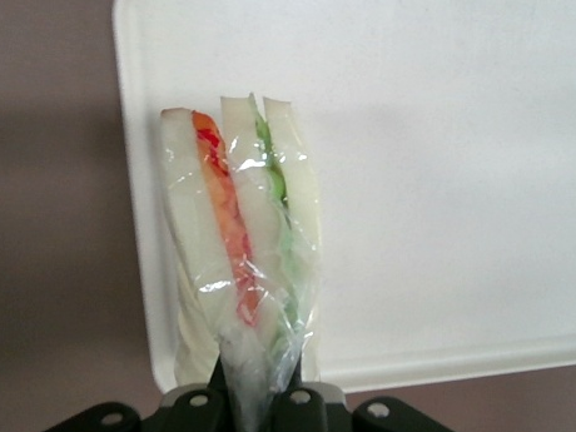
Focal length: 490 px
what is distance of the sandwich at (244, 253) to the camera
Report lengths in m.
The depth is 0.150m.
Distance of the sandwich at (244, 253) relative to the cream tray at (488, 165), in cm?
It's about 21.3cm.
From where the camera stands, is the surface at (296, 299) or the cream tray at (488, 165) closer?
The closer one is the surface at (296, 299).
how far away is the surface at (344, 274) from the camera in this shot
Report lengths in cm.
The depth is 31.5cm.
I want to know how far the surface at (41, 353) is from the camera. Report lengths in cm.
About 31.3cm.
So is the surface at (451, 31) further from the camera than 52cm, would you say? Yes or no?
no
